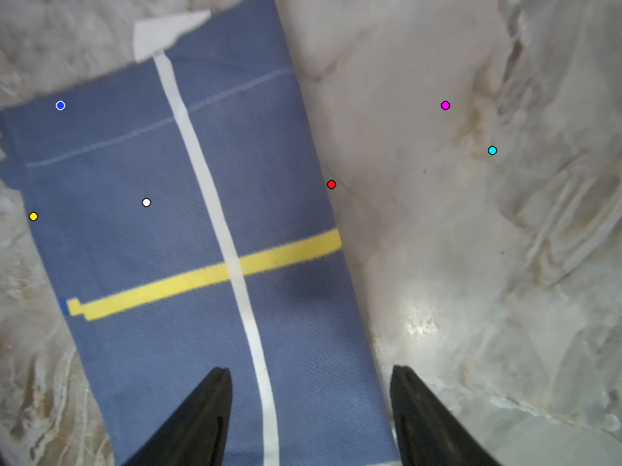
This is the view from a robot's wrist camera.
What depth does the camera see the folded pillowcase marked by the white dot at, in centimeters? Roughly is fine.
13
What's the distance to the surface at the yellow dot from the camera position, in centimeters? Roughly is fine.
15
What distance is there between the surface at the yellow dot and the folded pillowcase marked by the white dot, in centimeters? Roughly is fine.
7
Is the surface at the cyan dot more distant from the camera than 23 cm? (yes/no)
No
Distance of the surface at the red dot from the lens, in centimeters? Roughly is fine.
13
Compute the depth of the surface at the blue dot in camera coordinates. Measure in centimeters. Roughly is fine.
13
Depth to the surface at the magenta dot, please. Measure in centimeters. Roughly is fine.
12
